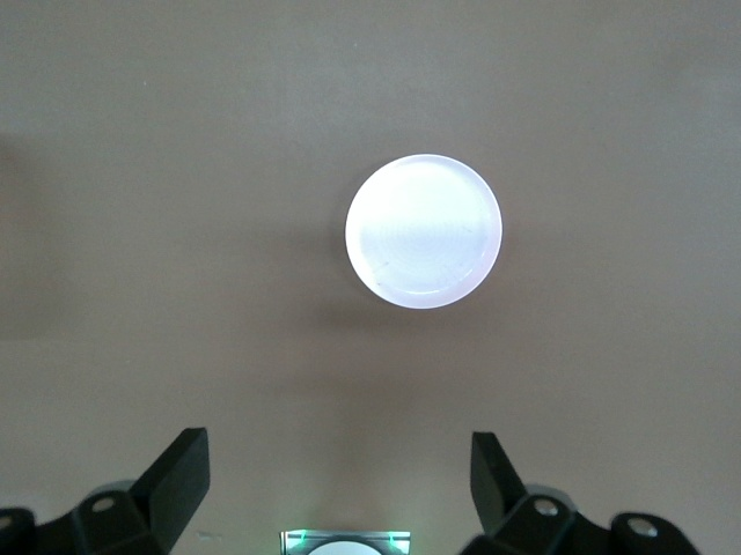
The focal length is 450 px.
Distance from the claw tips to the white plate seen at x=423, y=230 is estimated at 40.7cm.
